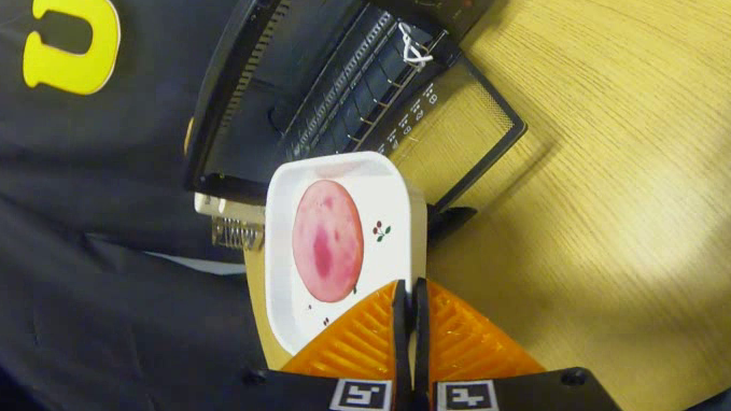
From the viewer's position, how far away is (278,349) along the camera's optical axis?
60.4 centimetres

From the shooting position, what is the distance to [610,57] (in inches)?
6.84

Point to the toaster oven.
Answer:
[353,50]

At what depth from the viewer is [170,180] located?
86.1 cm

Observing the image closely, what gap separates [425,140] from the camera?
0.318 metres

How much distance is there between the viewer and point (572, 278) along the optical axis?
0.199 m

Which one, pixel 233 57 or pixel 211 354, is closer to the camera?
pixel 233 57

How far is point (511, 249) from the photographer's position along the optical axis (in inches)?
9.41

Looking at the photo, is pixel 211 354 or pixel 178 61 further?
pixel 211 354

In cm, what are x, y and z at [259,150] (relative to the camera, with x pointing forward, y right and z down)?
(39.6, -12.5, -7.0)

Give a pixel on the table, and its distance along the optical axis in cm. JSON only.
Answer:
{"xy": [692, 103], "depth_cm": 13.0}

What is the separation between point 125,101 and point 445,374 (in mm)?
876

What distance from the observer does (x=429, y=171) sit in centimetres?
31.3

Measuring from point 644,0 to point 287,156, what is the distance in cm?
40.9

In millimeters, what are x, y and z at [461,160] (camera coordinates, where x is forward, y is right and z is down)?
(283, 79, -42)

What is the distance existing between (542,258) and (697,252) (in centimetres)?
10.7

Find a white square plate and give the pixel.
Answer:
[342, 249]

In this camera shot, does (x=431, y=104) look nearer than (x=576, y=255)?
No

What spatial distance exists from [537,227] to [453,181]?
89 mm

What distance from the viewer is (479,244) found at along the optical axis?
0.264 metres
